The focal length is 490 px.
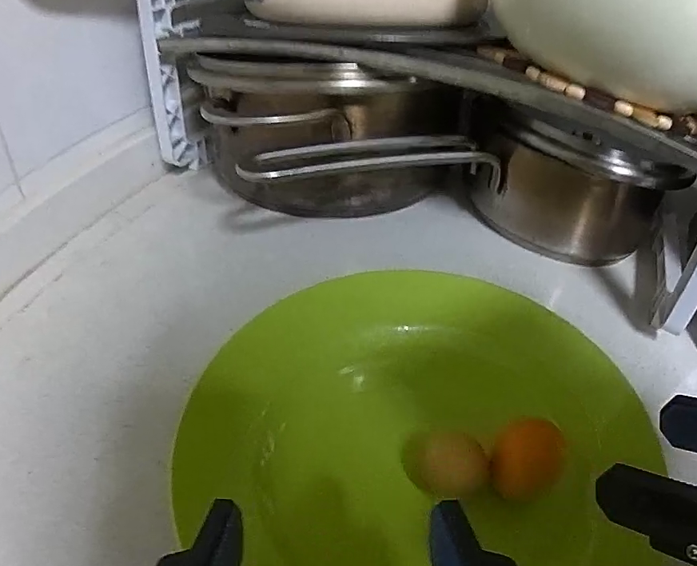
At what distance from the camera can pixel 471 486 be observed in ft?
0.610

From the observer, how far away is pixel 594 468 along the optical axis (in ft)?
0.641

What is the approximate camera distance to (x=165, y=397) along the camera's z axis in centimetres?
23.1

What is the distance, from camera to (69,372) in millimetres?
241

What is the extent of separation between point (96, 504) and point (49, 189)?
0.779 ft

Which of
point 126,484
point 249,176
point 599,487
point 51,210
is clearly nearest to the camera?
point 599,487

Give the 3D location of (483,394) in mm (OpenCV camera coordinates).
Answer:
(67, 53, 233)

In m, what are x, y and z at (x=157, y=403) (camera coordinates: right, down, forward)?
(-0.097, 0.058, 0.229)

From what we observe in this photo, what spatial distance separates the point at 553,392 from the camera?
0.754 feet

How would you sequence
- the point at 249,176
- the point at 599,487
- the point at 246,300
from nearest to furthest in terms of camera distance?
the point at 599,487
the point at 249,176
the point at 246,300

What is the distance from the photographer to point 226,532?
95 mm

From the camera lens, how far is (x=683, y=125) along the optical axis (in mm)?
221

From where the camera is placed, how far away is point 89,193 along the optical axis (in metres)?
0.342

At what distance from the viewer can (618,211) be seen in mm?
296

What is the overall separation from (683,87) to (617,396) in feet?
0.549

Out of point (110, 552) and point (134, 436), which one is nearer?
point (110, 552)

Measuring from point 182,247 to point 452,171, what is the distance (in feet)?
0.764

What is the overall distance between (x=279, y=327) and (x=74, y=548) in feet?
0.477

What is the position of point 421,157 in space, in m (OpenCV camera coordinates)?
(0.044, -0.078, 0.293)

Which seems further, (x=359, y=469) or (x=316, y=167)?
(x=316, y=167)

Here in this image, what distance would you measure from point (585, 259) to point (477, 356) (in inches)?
5.41

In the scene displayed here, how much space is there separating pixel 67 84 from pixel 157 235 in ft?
0.463
